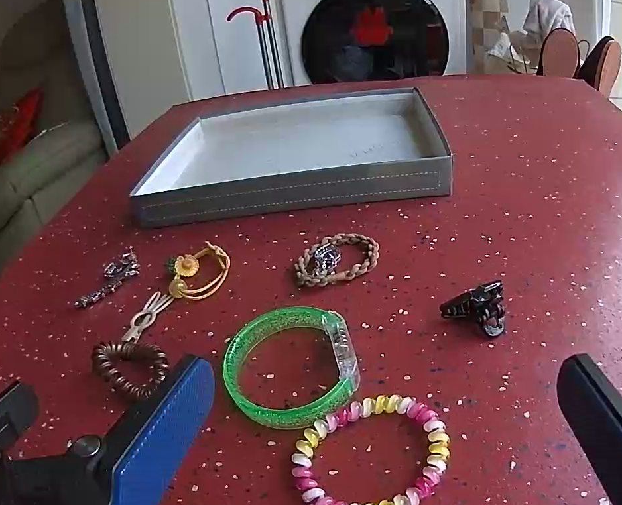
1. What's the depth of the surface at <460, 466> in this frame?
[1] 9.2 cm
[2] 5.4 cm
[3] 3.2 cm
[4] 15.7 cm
4
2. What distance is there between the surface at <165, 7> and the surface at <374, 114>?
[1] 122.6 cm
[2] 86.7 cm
2
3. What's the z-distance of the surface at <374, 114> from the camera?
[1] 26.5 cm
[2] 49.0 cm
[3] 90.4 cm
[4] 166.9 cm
2
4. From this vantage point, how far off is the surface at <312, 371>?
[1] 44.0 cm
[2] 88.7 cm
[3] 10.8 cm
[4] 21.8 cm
4
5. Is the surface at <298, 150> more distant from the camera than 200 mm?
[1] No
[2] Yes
2
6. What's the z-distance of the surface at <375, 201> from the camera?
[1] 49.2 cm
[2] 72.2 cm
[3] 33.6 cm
3
